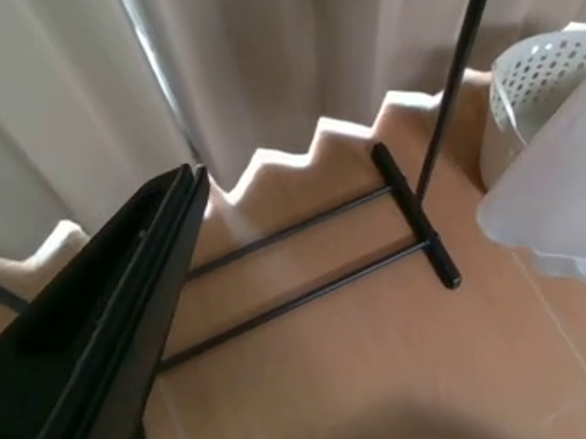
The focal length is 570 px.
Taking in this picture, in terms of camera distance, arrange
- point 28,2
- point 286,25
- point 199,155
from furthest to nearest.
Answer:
point 199,155 → point 286,25 → point 28,2

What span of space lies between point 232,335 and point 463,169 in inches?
26.64

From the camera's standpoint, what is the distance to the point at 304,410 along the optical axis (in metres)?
1.19

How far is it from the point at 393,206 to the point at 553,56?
50.4 centimetres

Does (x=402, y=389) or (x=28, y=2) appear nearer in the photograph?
(x=28, y=2)

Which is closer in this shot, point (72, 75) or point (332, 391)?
point (72, 75)

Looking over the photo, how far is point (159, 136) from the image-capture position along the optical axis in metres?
1.16

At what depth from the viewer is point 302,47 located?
110.3cm

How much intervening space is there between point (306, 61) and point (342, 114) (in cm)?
27.2

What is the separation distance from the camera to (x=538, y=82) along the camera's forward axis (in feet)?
4.23

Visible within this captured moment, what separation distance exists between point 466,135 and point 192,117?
0.71 metres

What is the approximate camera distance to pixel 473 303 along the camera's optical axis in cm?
124.7

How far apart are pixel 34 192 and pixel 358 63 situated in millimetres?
696

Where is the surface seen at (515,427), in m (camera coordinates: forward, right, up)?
(1.125, 0.452, -0.425)

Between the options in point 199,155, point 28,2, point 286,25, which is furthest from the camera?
point 199,155

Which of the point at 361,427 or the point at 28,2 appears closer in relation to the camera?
the point at 28,2

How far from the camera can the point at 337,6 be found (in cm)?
105.2

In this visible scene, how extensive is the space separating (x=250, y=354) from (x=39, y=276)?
19.68 inches

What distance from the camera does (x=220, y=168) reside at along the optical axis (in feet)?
4.24

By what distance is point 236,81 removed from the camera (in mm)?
1151

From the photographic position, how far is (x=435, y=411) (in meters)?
1.16

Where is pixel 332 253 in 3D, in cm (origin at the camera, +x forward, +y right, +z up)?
(132.7, 9.3, -7.7)

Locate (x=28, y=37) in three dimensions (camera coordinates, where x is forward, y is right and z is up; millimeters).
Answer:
(860, -372, 261)
